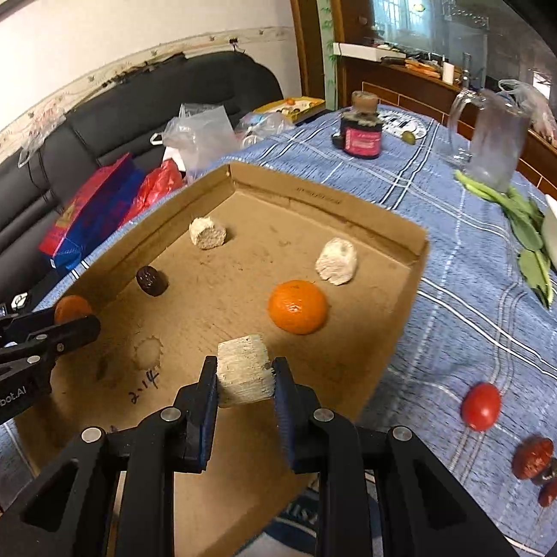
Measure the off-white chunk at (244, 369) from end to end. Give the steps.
Actual size: about 2.3 cm
Endpoints: (216, 374), (272, 365)
Apparent size = sqrt((272 - 216)^2 + (374 - 365)^2) = 57 px
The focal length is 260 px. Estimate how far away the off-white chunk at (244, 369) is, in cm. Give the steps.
Depth = focal length * actual size / apparent size = 260 * 2.3 / 57 = 10.5 cm
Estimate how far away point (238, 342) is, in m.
0.115
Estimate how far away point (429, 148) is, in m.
0.292
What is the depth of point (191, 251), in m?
0.227
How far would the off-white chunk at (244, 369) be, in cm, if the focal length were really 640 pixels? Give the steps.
Depth = focal length * actual size / apparent size = 640 * 2.3 / 57 = 25.8 cm
